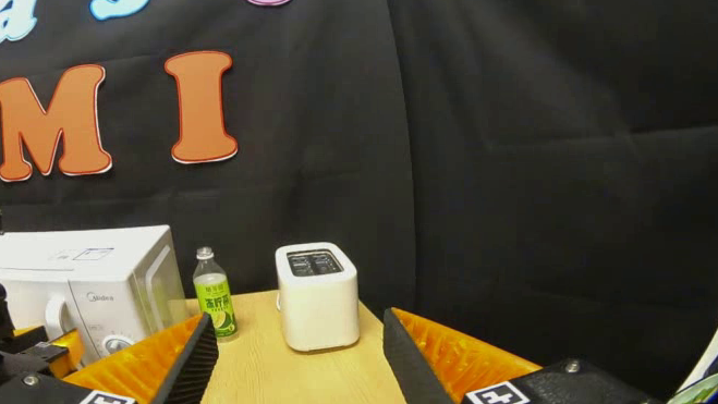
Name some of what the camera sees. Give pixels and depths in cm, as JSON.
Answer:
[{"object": "microwave", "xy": [72, 279], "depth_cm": 30.2}, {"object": "toaster", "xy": [316, 295], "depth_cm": 53.5}, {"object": "green-labelled bottle", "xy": [215, 295], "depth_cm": 57.3}]

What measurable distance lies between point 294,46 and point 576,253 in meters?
0.92

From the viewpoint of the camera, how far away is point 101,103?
2.206ft

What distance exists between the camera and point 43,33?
1.798ft

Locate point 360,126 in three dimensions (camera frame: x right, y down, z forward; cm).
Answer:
(0.7, -24.0, 96.3)

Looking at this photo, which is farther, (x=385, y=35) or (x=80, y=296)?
(x=385, y=35)

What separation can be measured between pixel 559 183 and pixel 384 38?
0.70m

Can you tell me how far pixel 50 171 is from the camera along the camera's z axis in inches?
25.19

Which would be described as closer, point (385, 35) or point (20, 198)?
point (20, 198)

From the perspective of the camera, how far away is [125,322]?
33.2 centimetres

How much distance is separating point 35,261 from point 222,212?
1.767ft

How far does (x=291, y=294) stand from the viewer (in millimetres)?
533

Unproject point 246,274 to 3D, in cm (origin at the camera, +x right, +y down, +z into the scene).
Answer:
(-30.0, 23.5, 90.2)

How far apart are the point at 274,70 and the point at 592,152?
81.2 centimetres

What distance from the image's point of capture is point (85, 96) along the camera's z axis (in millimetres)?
649

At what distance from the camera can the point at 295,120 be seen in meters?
0.90

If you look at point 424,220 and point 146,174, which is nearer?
point 146,174

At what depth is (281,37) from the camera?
2.792 ft
